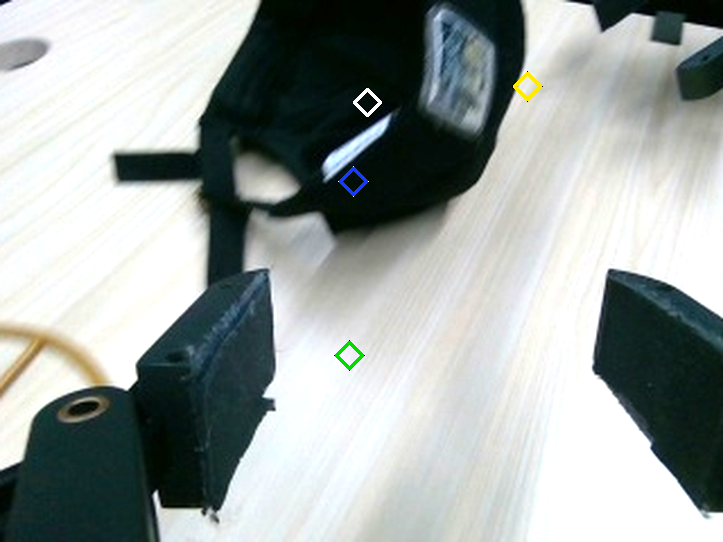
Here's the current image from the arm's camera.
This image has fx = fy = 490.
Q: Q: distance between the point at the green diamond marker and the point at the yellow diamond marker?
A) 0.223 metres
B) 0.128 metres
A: A
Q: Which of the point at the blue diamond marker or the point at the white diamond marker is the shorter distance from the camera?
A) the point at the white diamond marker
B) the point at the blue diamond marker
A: B
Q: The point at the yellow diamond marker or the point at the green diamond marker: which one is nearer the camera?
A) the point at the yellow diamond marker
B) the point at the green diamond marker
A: B
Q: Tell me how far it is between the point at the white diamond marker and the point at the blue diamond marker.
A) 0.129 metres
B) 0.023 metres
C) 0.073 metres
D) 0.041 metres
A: A
